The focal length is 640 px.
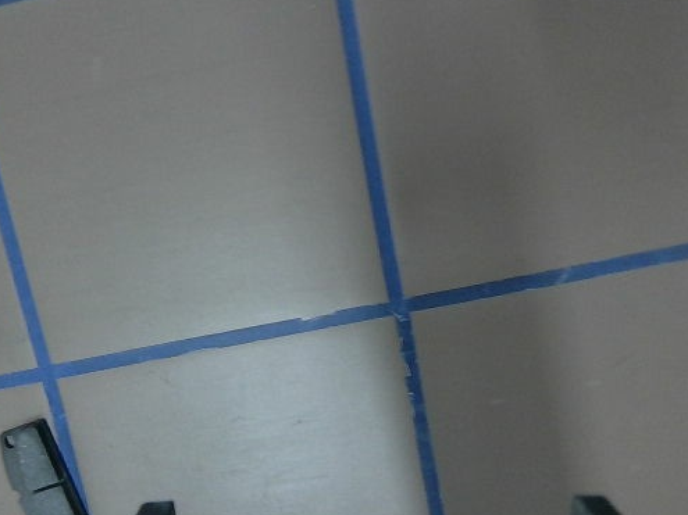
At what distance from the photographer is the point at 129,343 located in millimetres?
423

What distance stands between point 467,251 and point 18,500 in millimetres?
353

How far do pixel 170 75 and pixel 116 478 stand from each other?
0.273 meters

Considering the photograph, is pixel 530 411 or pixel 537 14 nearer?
pixel 537 14

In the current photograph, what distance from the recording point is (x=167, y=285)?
41.8cm

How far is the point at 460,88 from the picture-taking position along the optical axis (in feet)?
1.311

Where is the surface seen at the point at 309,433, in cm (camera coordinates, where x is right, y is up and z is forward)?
(-2.3, -11.8, 42.8)

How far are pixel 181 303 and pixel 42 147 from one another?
0.133 metres

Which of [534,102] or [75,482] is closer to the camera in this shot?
[534,102]

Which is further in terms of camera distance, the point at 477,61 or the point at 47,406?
the point at 47,406

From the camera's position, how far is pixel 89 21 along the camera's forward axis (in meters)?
0.401

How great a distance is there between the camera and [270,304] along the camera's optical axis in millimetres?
418

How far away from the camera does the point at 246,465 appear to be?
1.414 feet

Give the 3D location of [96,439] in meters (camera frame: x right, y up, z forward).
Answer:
(-0.170, -0.125, 0.432)

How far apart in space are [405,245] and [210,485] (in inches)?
8.29

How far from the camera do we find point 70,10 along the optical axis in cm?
40.0

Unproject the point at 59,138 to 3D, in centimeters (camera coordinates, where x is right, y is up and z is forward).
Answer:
(-18.2, 7.7, 40.9)

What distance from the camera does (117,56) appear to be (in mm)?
403

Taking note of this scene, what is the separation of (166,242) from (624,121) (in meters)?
0.294

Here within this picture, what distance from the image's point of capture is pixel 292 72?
40.1 cm

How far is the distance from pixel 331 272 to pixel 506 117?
14.4 cm
